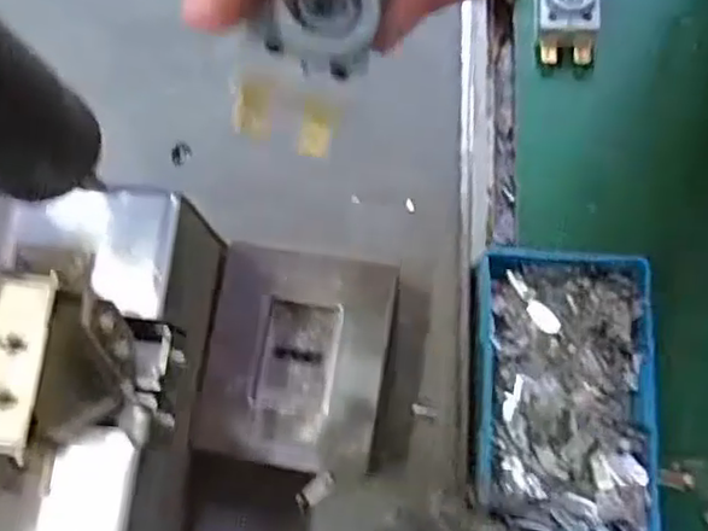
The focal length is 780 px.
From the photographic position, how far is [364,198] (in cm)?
32.4

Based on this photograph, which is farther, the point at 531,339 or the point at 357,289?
the point at 531,339

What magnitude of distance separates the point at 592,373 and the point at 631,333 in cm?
2.3

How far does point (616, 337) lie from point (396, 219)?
104mm

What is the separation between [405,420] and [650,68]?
0.692 ft

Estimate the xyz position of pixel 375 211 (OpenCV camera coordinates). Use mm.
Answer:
(9, -22, 323)

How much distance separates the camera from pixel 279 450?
0.284 metres

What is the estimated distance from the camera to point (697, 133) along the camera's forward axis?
391 millimetres

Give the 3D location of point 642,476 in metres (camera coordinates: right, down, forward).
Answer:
(0.115, 0.084, 0.313)

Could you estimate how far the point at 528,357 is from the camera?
329 mm

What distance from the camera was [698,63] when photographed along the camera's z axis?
0.378m

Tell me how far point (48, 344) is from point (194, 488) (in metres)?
0.105

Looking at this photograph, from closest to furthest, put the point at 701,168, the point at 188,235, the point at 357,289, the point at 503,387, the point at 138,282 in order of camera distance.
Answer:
1. the point at 138,282
2. the point at 188,235
3. the point at 357,289
4. the point at 503,387
5. the point at 701,168

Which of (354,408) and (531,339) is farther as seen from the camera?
(531,339)

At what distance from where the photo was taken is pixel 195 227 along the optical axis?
0.881ft

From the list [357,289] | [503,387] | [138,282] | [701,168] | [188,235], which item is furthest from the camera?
[701,168]

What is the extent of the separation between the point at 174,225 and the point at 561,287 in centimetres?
16.9

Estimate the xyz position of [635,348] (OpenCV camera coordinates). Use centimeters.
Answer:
(11.6, 3.4, 32.3)

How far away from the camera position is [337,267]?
297mm

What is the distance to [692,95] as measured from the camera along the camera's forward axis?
1.263 feet

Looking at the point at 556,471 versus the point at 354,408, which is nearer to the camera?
the point at 354,408

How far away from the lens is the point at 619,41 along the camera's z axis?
37.0cm
